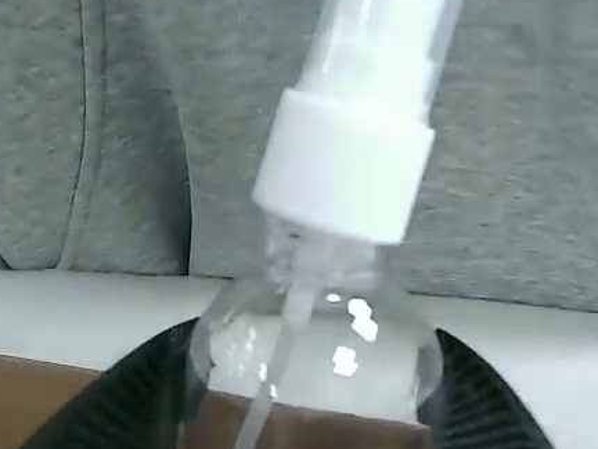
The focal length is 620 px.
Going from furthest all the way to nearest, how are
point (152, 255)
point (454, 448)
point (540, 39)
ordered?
point (152, 255) > point (540, 39) > point (454, 448)

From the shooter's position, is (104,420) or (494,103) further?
(494,103)

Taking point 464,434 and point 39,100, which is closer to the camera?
point 464,434

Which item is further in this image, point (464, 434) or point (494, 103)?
point (494, 103)

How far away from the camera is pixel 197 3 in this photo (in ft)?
0.711

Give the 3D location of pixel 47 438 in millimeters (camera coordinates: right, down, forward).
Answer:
(-37, 32, 90)

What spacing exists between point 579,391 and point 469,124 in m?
0.112

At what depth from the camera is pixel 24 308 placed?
30.7 cm

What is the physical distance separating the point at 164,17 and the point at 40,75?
65 mm

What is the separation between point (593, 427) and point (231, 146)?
0.565 ft

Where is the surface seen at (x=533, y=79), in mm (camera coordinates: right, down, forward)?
(85, -52, 231)

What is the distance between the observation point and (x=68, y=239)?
326mm

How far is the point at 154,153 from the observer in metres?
0.275

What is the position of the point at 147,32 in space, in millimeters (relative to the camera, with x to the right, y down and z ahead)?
(-55, -70, 229)

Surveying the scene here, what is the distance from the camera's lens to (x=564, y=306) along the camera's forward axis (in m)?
0.297

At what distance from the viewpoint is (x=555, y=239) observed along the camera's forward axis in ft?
0.903

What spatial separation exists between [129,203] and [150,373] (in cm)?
20.1

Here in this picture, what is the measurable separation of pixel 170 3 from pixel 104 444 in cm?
16.7

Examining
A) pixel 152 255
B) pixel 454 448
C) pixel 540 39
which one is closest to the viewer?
pixel 454 448

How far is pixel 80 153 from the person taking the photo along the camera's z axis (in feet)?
0.927

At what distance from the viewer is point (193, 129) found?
255 millimetres

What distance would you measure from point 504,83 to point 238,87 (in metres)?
0.098

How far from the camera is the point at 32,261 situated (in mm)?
339
